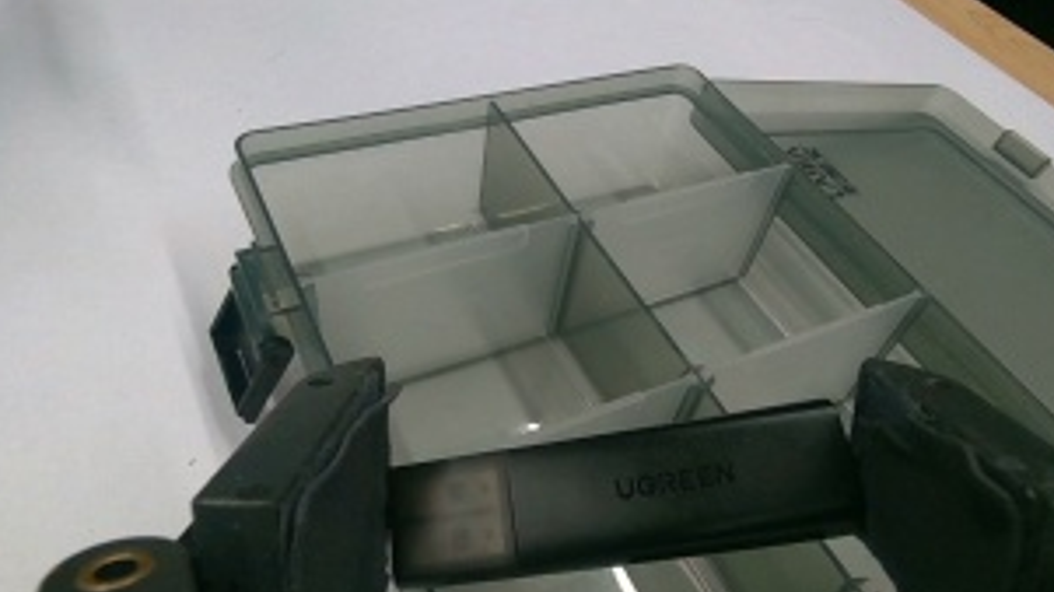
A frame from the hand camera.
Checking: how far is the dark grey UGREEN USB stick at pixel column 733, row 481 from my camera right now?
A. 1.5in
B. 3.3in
B

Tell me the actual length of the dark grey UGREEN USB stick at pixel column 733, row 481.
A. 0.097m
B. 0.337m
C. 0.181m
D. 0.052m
D

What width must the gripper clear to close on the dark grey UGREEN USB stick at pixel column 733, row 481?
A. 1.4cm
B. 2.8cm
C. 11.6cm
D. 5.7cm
A

